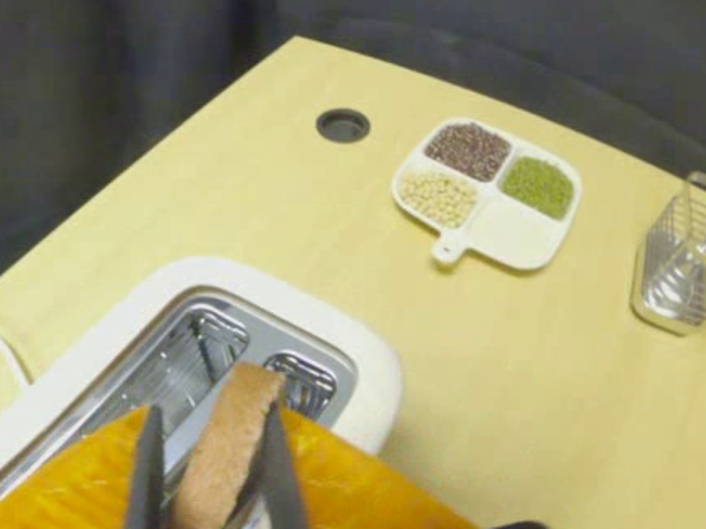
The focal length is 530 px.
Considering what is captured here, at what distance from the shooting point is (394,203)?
0.457 metres

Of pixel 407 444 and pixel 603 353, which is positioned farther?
pixel 603 353

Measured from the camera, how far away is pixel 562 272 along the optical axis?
0.427m

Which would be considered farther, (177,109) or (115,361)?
(177,109)

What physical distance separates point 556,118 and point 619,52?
0.151 meters

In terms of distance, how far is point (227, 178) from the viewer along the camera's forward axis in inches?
17.94

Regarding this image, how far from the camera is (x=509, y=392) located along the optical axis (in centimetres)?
36.1

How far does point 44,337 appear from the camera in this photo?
335 millimetres

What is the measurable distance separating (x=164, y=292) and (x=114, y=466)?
0.098 meters

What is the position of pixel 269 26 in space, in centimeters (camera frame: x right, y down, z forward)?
(-10.8, -39.8, 69.9)

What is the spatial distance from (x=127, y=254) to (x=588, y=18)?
1.976ft

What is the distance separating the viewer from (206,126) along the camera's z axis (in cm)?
49.8

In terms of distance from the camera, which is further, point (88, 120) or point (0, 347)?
point (88, 120)

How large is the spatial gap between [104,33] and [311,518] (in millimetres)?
631

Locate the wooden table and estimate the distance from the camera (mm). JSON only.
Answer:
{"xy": [549, 402], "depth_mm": 358}

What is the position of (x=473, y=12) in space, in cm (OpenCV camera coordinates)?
(17.6, -36.4, 61.0)

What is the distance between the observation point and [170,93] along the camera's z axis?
2.120ft

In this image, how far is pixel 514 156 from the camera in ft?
1.578

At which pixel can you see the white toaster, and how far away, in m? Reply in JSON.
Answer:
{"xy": [363, 369], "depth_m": 0.177}
